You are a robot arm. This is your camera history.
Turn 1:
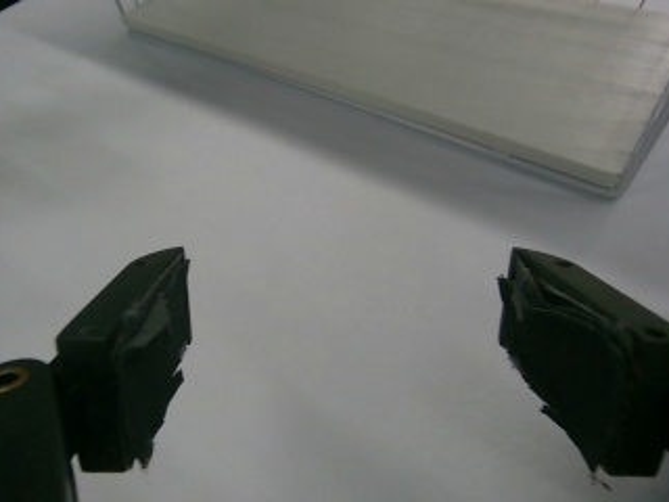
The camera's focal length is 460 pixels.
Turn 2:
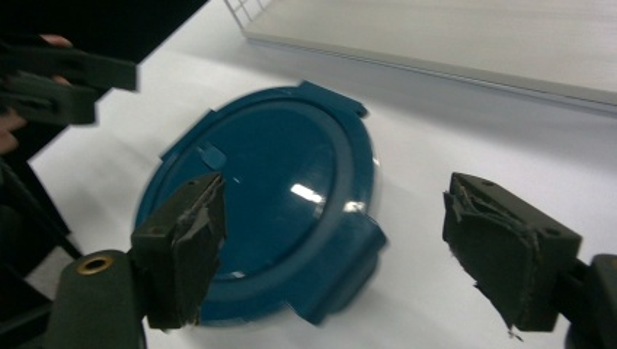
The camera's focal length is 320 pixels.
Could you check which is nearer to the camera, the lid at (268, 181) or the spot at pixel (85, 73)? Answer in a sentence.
Comparing how far the lid at (268, 181) and the spot at pixel (85, 73) are from the camera, the nearer is the lid at (268, 181).
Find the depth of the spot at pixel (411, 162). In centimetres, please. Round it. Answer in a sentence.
The picture puts the spot at pixel (411, 162) at a depth of 23 centimetres.
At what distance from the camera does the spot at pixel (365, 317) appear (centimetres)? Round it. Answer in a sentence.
Looking through the camera, the spot at pixel (365, 317) is about 18 centimetres away.
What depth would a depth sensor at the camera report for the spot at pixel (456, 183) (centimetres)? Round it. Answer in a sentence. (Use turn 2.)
The z-distance from the camera to the spot at pixel (456, 183) is 9 centimetres.
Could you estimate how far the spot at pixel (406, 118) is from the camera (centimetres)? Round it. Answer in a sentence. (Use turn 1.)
The camera sees the spot at pixel (406, 118) at a depth of 27 centimetres.
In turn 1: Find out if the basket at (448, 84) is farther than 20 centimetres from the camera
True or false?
True
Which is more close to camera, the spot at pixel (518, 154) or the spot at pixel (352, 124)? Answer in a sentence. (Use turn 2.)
Between the spot at pixel (518, 154) and the spot at pixel (352, 124), the one more in the foreground is the spot at pixel (352, 124).
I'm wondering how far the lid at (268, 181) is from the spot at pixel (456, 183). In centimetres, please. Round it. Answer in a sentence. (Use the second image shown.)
The spot at pixel (456, 183) and the lid at (268, 181) are 10 centimetres apart.
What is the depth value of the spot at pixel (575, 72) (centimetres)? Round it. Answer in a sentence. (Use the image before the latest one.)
Seen from the camera, the spot at pixel (575, 72) lies at a depth of 27 centimetres.
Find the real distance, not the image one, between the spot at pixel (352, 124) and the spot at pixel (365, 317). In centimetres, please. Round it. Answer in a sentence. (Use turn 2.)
Between the spot at pixel (352, 124) and the spot at pixel (365, 317), the distance is 11 centimetres.
